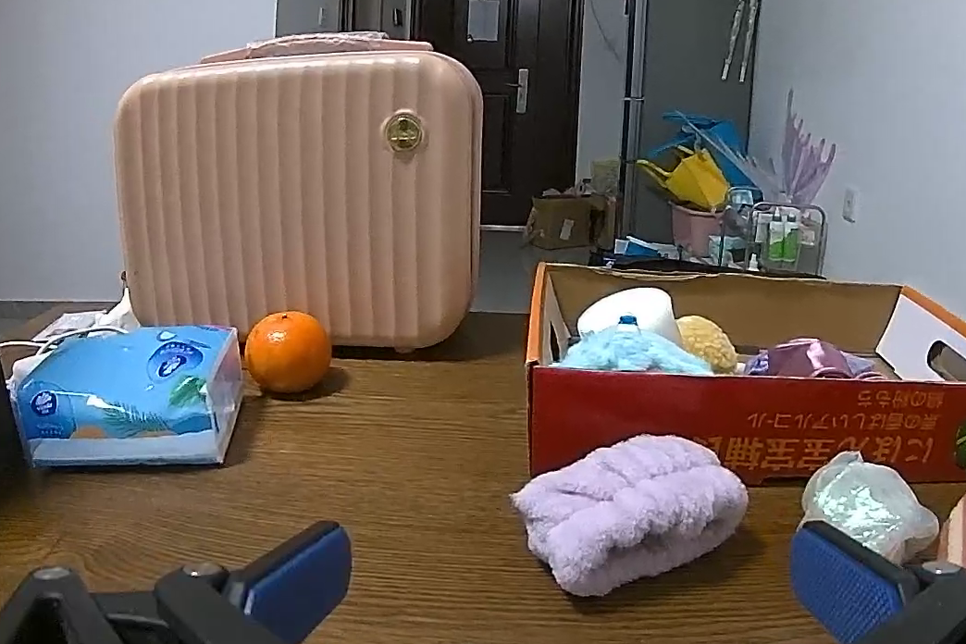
Keeping the rolled lilac towel at (631, 511) where it is, which way must the blue tissue pack be moved to reach it, right or left?
Right.
Given a maximum jaw aperture of 4 cm, is the rolled lilac towel at (631, 511) too wide to be grasped between the jaws? (yes/no)
Yes.
Across the image, toward the pink ribbed case at (298, 195), which way does the rolled lilac towel at (631, 511) need to go? Left or right?
Left.
